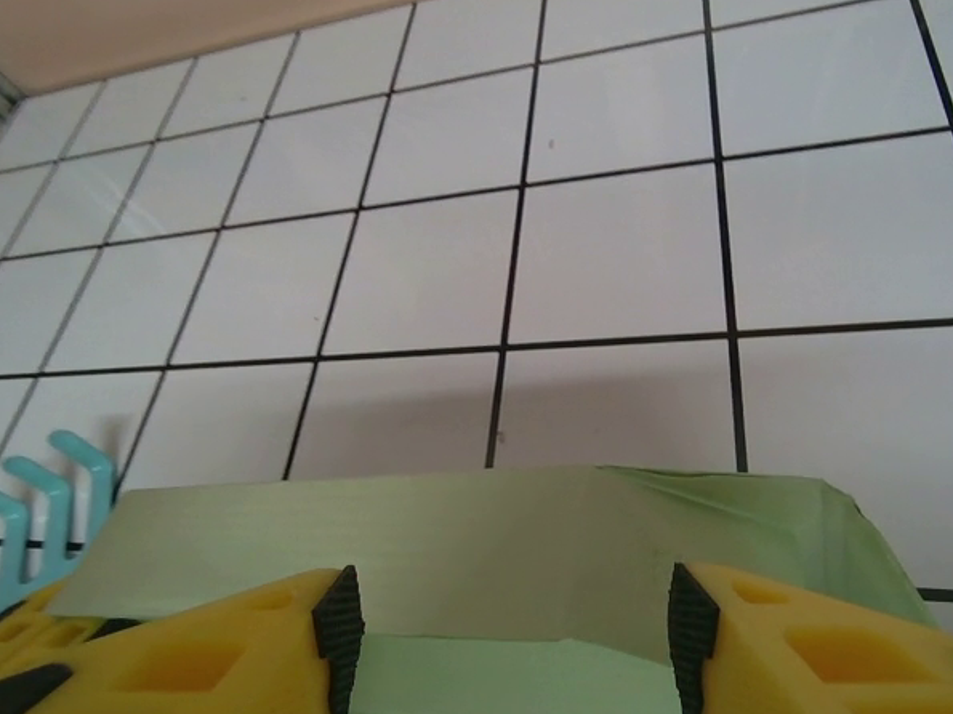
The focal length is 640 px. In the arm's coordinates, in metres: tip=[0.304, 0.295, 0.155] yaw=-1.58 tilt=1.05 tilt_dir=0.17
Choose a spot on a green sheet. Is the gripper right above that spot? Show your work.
Green sheet: at (468, 529)
Going straight down, the gripper lands at: (554, 627)
Gap right in the image ~ -0.018 m
Gap up in the image ~ 0.022 m
Image right, in the arm's axes = (cos(yaw), sin(yaw)) = (cos(-1.58), sin(-1.58)) = (-0.009, -1.000)
Image up, in the arm's axes = (-sin(yaw), cos(yaw)) = (1.000, -0.009)
Move = gap right * image right + gap up * image up = -0.018 * (-0.009, -1.000) + 0.022 * (1.000, -0.009) = (0.022, 0.018) m
Goal = tip + move = (0.304, 0.295) + (0.022, 0.018) = (0.326, 0.313) m
Length of the move = sqrt(0.022**2 + 0.018**2) = 0.028 m
Lined up (within 0.02 m)? 0.028 >= 0.02, so no
